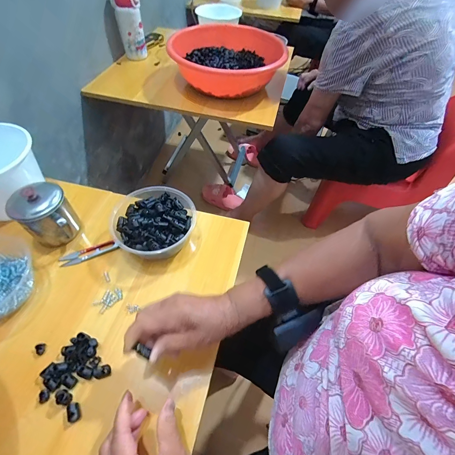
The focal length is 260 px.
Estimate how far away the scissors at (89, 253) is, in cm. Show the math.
Edges: (59, 265), (118, 245)
True size across the view ~ 10.9 cm
Apparent size = sqrt((118 - 59)**2 + (265 - 245)**2) = 62 px
Depth = focal length * true size / apparent size = 260 * 10.9 / 62 = 45.7 cm
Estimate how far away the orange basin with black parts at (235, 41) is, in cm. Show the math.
Edges: (167, 53), (288, 53)
True size across the view ~ 37.5 cm
Apparent size = 288 - 167 = 121 px
Depth = focal length * true size / apparent size = 260 * 37.5 / 121 = 80.6 cm
